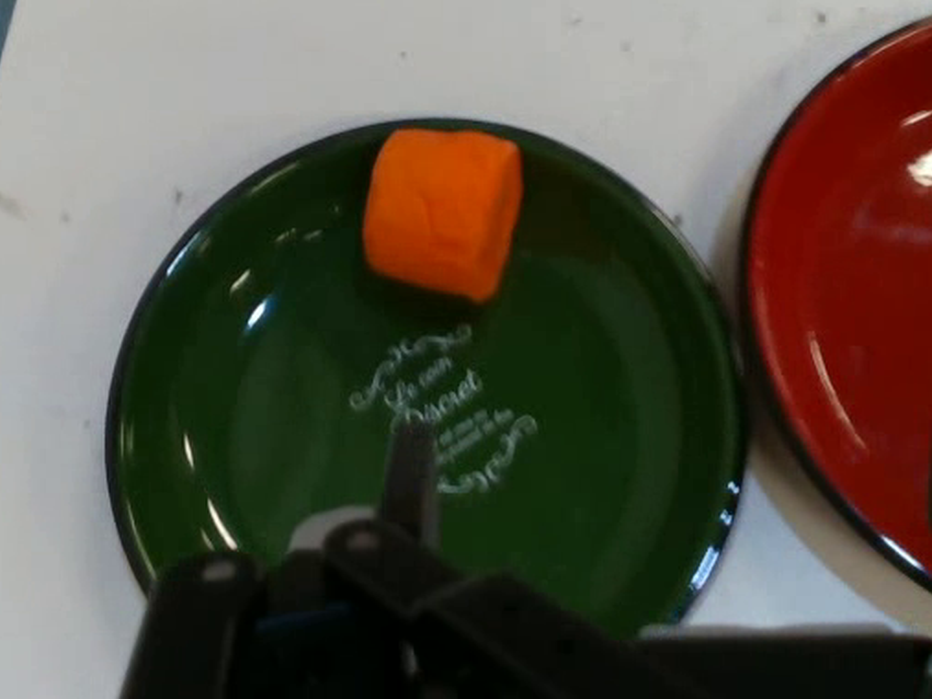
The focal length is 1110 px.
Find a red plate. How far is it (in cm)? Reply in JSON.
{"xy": [877, 315], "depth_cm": 41.5}
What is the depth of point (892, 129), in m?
0.437
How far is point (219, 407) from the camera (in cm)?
41.5
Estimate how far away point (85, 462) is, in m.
0.416
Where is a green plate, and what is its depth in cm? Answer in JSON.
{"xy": [602, 425], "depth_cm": 40.7}
